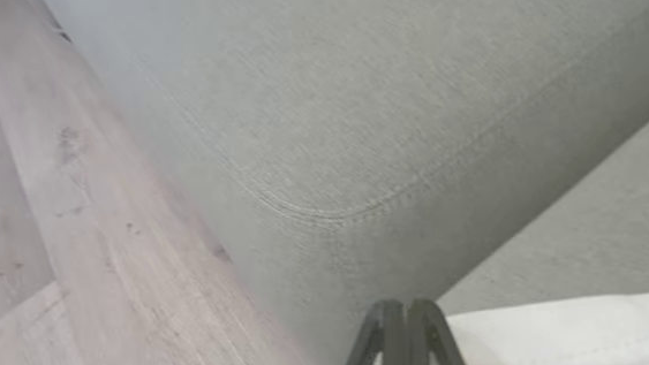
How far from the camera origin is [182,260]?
878 mm

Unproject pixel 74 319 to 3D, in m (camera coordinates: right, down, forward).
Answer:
(-0.372, 0.207, 0.872)

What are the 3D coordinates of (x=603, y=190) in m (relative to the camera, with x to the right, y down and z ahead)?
(0.135, 0.003, 0.262)

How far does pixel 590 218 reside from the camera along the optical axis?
251 mm

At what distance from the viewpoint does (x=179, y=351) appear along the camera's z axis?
0.76 m

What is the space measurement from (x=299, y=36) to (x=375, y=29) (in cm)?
6.5

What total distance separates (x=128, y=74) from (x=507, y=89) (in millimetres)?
405

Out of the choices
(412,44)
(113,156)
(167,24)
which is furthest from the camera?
(113,156)

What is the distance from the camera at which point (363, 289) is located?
35.8 cm

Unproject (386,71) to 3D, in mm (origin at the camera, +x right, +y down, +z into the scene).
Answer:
(44, -75, 401)

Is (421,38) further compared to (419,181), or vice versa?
(421,38)

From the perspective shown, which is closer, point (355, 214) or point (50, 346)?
point (355, 214)

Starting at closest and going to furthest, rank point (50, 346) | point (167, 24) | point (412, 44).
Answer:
point (412, 44) → point (167, 24) → point (50, 346)

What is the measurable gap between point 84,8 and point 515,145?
1.985 ft

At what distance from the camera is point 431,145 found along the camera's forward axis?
0.36 metres

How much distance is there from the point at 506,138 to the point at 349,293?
143mm

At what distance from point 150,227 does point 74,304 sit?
16.5 cm

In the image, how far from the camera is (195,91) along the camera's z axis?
19.62 inches

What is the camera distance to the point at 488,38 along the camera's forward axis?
1.290ft

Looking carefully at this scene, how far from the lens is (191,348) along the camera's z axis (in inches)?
29.51

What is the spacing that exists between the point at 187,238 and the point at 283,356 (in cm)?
30.1

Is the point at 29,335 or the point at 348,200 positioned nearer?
the point at 348,200

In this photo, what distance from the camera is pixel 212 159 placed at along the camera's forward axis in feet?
1.48
